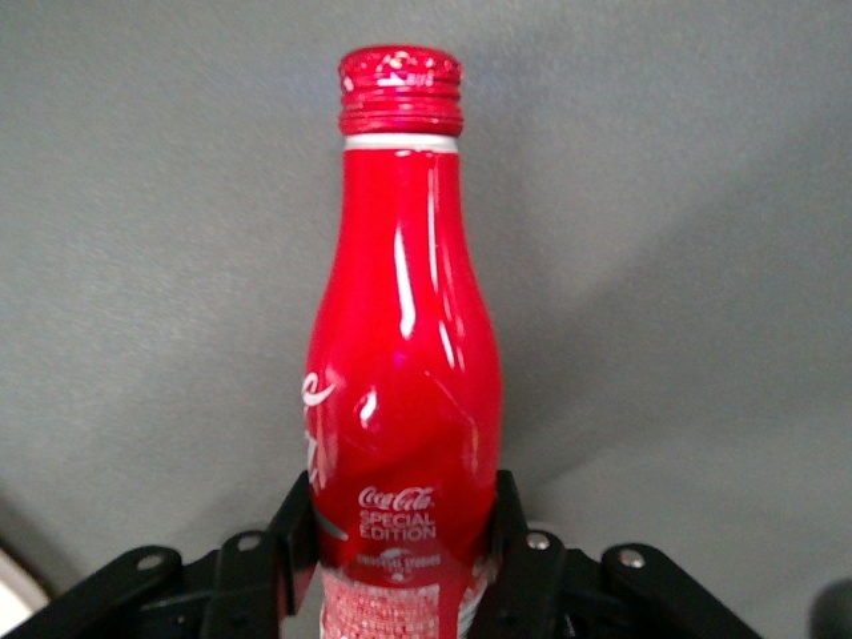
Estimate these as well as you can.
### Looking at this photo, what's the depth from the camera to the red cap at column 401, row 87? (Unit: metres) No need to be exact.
It's roughly 0.10 metres from the lens.

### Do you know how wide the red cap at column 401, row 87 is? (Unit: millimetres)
I'd estimate 17 millimetres.

